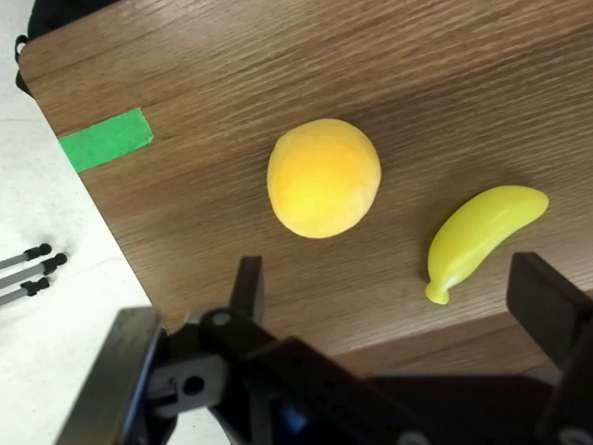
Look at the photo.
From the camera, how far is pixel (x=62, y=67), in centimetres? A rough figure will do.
29
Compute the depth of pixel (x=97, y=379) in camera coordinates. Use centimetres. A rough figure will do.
9
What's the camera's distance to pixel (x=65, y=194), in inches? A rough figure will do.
45
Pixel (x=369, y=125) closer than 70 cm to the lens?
Yes
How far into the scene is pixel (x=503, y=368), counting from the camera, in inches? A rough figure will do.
14
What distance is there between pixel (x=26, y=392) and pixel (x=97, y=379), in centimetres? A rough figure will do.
158
